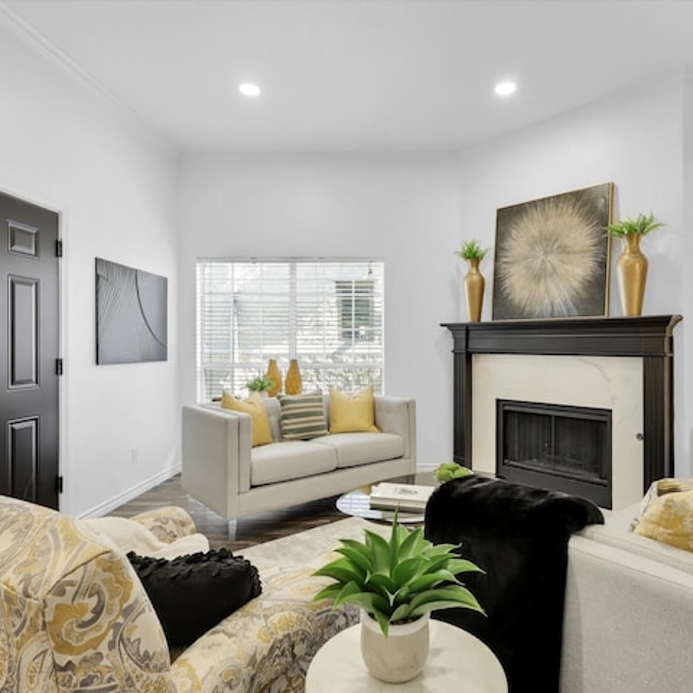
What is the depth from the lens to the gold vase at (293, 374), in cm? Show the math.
Opposite edges: (293, 358), (293, 395)
Physical size parallel to the image plane ≈ 31.7 cm
Apparent size = 395 - 358 = 37 px
Focal length ≈ 540 px
Depth = focal length * physical size / apparent size = 540 * 31.7 / 37 = 462.6 cm
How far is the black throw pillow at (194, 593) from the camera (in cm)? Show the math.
Opposite edges: (141, 583), (261, 583)
Physical size parallel to the image plane ≈ 25.5 cm
Apparent size = 261 - 141 = 120 px
Depth = focal length * physical size / apparent size = 540 * 25.5 / 120 = 114.8 cm
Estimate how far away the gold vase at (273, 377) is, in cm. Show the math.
Opposite edges: (271, 358), (276, 396)
Physical size parallel to the image plane ≈ 32.2 cm
Apparent size = sqrt((276 - 271)^2 + (396 - 358)^2) = 38 px
Depth = focal length * physical size / apparent size = 540 * 32.2 / 38 = 457.6 cm
